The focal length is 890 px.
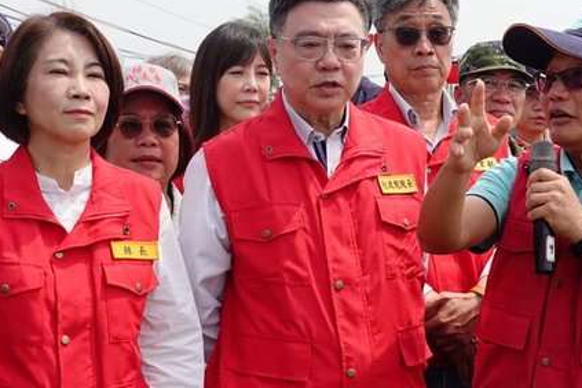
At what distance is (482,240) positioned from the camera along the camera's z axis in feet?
9.54

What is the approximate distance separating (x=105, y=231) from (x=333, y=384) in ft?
2.77

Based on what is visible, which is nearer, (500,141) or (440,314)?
(500,141)

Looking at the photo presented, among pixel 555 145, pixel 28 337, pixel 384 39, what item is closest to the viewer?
pixel 28 337

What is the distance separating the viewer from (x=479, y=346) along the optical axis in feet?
9.53

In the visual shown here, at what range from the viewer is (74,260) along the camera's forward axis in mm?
2612

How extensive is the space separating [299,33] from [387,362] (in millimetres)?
1126

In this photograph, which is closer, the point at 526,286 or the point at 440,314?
the point at 526,286

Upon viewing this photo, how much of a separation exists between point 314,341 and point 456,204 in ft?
2.03

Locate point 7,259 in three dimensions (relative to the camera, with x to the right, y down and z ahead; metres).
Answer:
(-0.80, 0.18, 2.53)

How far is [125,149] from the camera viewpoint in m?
3.68

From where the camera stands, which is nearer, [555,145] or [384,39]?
[555,145]

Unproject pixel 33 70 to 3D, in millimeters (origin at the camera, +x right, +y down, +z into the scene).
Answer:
(-791, -379, 2752)

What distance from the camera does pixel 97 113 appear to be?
2752mm

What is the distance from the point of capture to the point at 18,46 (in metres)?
2.77

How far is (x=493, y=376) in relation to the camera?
2760 mm

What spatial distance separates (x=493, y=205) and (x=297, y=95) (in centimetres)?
75

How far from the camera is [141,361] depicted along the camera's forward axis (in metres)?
2.78

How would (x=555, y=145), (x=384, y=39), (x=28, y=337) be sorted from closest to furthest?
(x=28, y=337) < (x=555, y=145) < (x=384, y=39)

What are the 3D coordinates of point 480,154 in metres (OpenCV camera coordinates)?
(0.59, -0.12, 2.74)

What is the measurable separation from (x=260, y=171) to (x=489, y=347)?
93 centimetres

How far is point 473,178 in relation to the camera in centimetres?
373

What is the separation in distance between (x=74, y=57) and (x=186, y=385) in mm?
1081
